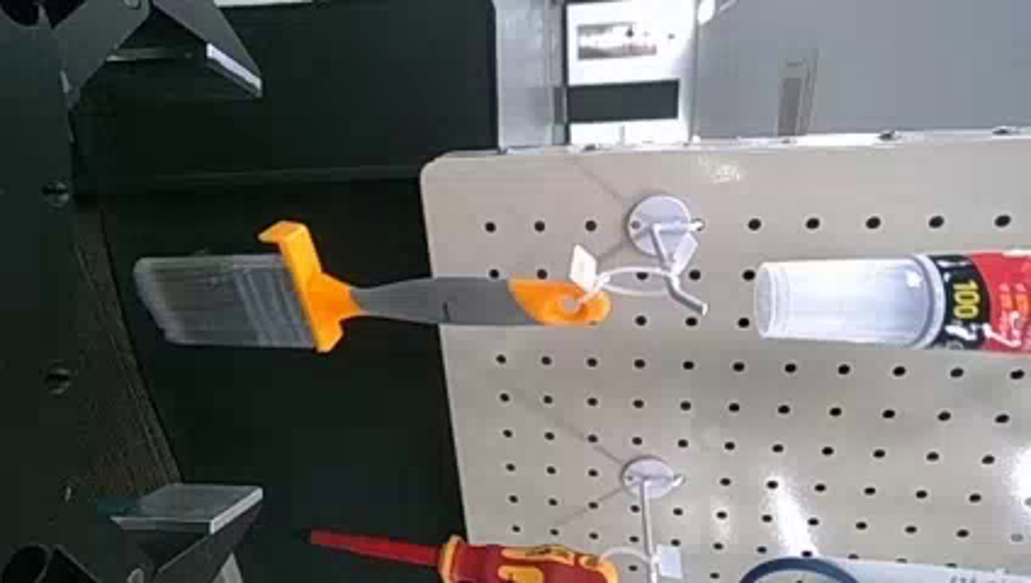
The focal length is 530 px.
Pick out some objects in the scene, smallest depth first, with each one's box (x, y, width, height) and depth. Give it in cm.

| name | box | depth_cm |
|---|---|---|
| clear plastic tube | [756, 253, 275, 99] | 17.7 |
| orange and gray paintbrush | [134, 221, 476, 131] | 24.8 |
| white pegboard hook | [627, 194, 81, 122] | 28.2 |
| white pegboard | [423, 134, 608, 447] | 32.8 |
| white pegboard hook | [603, 457, 83, 126] | 35.0 |

